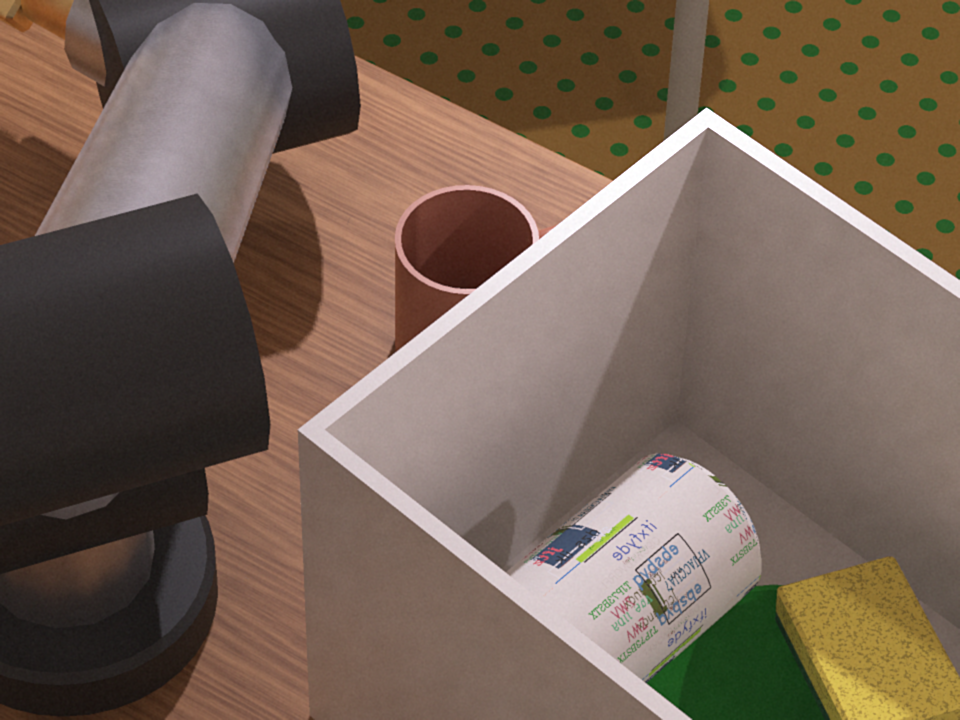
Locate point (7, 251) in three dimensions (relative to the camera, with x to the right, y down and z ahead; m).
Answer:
(-0.181, -0.041, 1.225)

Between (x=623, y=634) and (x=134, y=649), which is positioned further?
(x=134, y=649)

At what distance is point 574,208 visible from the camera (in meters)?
1.715

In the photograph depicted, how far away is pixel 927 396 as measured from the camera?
145.2cm

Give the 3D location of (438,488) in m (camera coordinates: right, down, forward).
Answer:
(-0.019, 0.058, 1.456)

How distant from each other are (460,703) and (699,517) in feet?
0.460

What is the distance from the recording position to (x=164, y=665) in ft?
4.934

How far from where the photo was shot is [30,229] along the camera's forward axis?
1699 millimetres

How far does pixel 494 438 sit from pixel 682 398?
166 mm

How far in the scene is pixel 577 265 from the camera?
143.3 cm

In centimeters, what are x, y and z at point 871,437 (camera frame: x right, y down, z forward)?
(18.4, 3.6, 150.4)

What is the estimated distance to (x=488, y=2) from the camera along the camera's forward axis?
3014 millimetres

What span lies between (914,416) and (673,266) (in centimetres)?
13.6

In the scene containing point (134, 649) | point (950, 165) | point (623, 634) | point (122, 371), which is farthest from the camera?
point (950, 165)

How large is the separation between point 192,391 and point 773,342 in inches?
15.55

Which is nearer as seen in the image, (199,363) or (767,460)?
(199,363)

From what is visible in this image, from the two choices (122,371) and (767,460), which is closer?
(122,371)

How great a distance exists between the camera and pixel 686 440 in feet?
5.295

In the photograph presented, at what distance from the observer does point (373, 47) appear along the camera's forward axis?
9.759 ft

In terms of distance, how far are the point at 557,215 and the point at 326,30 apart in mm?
183

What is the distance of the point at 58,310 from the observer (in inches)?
47.20

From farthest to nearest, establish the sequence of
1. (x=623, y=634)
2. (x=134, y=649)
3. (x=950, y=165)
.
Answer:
(x=950, y=165)
(x=134, y=649)
(x=623, y=634)

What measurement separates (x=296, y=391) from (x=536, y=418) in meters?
0.184
